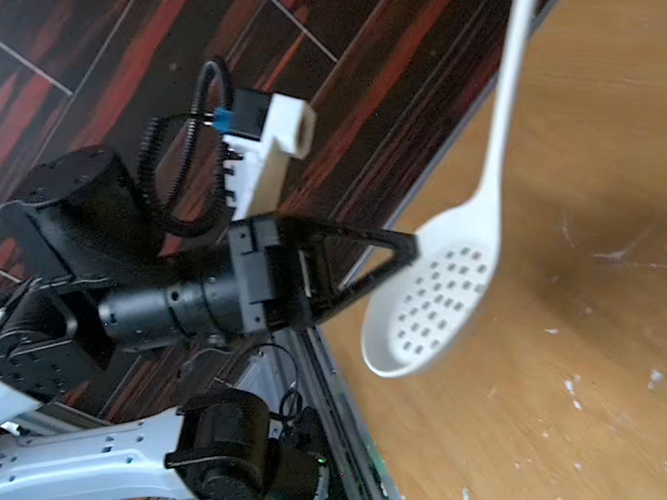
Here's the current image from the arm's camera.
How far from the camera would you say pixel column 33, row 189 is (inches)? 11.8
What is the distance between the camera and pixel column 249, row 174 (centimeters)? 31.9
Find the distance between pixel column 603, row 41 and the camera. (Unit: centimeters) 52.4
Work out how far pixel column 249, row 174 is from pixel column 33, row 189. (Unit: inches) 4.7
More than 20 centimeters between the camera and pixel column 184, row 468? Yes
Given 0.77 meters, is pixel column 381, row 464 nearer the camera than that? Yes
